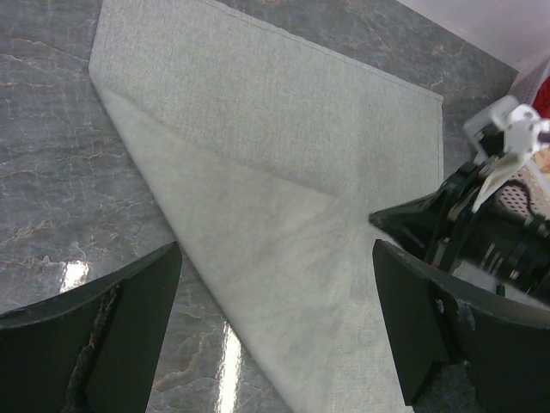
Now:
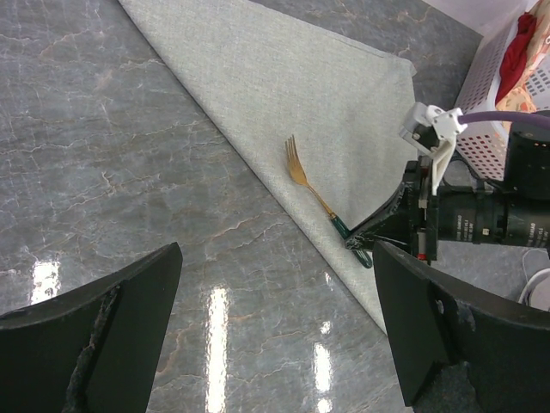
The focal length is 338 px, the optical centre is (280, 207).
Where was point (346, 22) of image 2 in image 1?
[381, 54]
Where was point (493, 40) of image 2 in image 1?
[529, 75]
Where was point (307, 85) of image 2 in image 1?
[340, 112]
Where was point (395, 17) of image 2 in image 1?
[430, 51]
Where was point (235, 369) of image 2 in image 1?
[252, 377]
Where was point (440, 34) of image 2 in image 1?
[474, 69]
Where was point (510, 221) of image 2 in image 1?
moved
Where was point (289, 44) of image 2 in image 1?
[325, 73]
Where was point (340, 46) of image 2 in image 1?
[374, 77]
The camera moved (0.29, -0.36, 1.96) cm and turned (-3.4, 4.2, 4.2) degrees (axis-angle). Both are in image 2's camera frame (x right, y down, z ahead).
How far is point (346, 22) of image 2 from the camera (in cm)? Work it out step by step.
Match in image 1: (381, 54)
Lens distortion: small
With the camera's turn undone = (381, 54) rotated by (3.4, -4.2, -4.2) degrees = (345, 26)
Shift in y = 26 - 22 = 4 px, too small to triangulate
Depth ≈ 48.8 cm
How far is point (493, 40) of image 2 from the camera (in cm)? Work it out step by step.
Match in image 1: (529, 75)
Lens distortion: small
With the camera's turn undone = (529, 75) rotated by (3.4, -4.2, -4.2) degrees = (488, 42)
Shift in x = 488 - 493 = -5 px, too small to triangulate
Depth ≈ 57.7 cm
